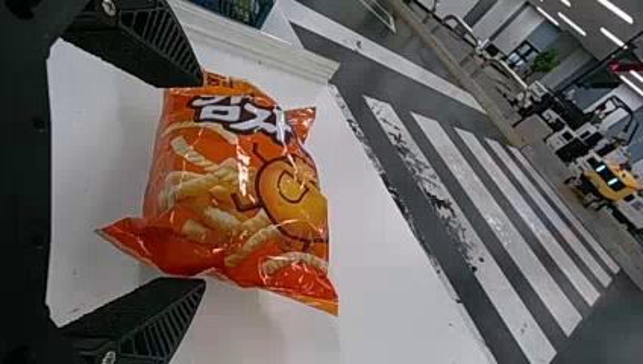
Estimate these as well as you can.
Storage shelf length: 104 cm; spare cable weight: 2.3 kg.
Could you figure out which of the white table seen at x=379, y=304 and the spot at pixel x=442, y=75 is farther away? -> spot at pixel x=442, y=75
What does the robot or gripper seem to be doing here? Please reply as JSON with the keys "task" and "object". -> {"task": "apparently picking up or placing an item", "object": "orange snack bag"}
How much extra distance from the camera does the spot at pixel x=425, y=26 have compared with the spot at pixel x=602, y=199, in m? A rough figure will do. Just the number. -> 1.7
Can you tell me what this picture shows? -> A shiny orange snack bag with Korean lettering sits on a white surface between two black gripper fingers, with striped floor markings and equipment in the background.
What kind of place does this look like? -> It looks like an indoor workspace or lab with crosswalk-style stripes on the floor.
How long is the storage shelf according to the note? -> 104 cm
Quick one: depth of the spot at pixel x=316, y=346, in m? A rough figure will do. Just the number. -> 0.3
